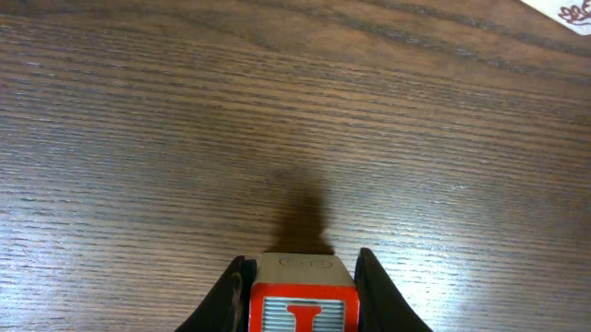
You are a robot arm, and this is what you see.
viewer distance to the surface at (261,314) (inches): 3.0
the surface at (307,183) to the surface at (102,257) dist (inches): 3.1
larger camera distance the surface at (150,120) or the surface at (560,214): surface at (560,214)
the surface at (548,22) distance from lens (inches): 4.0
depth at the surface at (434,252) (inches): 4.7
lens-to-surface at (102,257) distance (inches): 4.2
the surface at (307,183) camera distance (inches): 4.2
